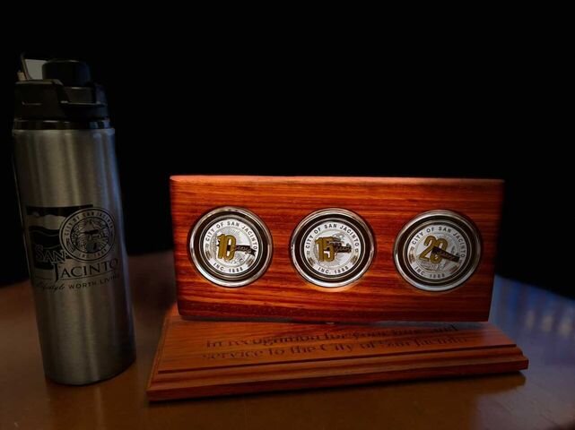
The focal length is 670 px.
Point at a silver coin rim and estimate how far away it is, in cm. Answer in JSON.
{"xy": [450, 218], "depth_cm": 54.6}
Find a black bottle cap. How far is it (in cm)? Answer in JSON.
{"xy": [60, 95], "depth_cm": 44.1}
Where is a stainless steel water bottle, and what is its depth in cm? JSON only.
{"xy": [73, 224], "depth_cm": 46.5}
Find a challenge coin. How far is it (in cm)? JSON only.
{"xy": [332, 247], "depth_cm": 55.4}
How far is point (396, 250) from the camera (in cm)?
55.2
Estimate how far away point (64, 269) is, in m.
0.472
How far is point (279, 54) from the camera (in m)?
0.704
